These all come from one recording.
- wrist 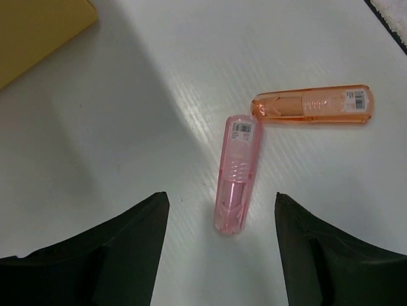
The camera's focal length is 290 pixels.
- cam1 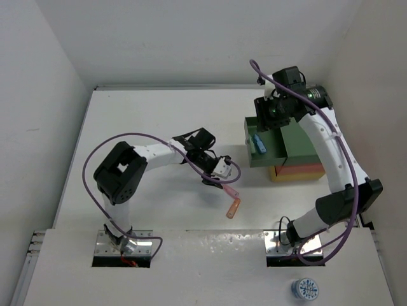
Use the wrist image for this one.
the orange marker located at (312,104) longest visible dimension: 8.6 cm
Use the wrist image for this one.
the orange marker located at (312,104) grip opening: 2.5 cm
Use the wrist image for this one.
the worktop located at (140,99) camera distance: 23.6 cm
